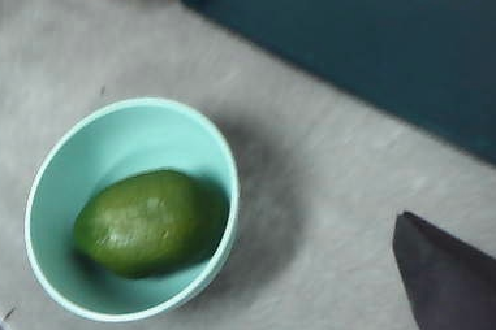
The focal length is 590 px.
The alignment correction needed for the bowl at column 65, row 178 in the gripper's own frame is 0.07 metres left and 0.10 metres down.
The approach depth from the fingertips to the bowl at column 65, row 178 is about 0.19 metres.
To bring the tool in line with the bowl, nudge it left.
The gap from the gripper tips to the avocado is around 0.18 metres.
